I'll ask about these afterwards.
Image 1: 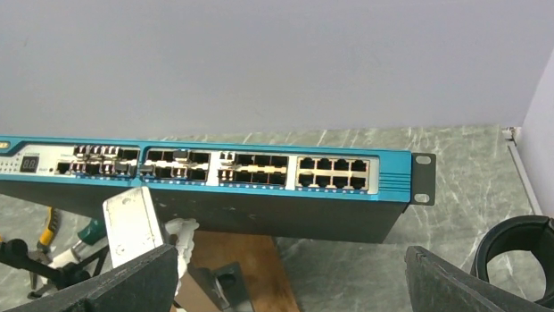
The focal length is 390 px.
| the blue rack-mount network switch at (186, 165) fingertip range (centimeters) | 21.2 |
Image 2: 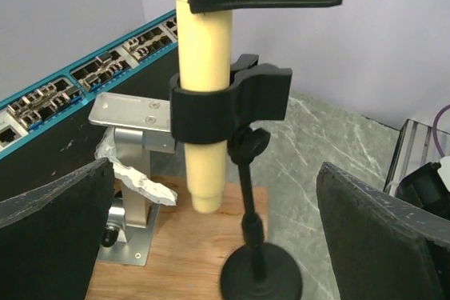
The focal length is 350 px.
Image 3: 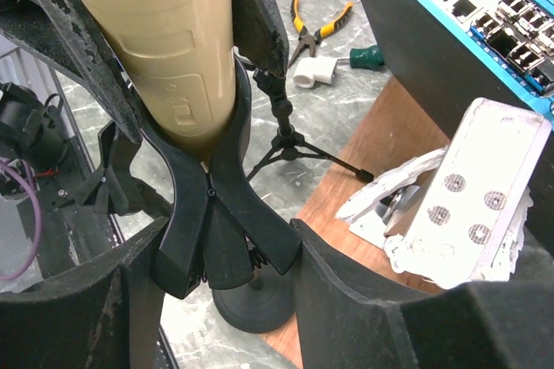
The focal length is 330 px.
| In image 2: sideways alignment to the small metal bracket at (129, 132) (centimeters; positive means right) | -8.9 |
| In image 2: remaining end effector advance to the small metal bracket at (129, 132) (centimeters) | 12.0 |
